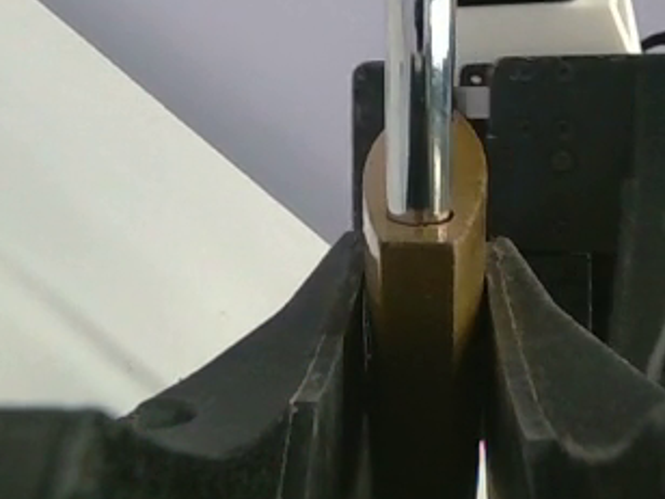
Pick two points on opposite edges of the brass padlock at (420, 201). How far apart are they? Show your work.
True size ≈ 1.6 cm
Edges: (363, 201), (484, 201)
Size in the image = 484 − 363 = 121 px
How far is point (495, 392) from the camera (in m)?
0.10
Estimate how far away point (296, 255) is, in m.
0.65
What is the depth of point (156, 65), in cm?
76.2
